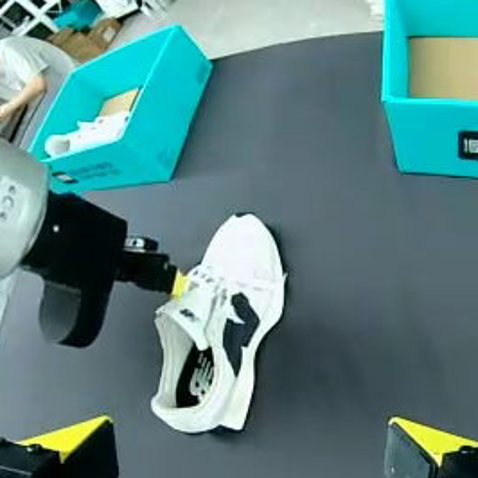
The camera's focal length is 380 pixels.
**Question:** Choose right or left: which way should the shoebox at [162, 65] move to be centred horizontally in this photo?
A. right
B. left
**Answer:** A

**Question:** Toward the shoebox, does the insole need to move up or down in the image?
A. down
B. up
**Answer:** B

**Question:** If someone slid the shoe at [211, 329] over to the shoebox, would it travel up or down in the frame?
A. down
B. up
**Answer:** B

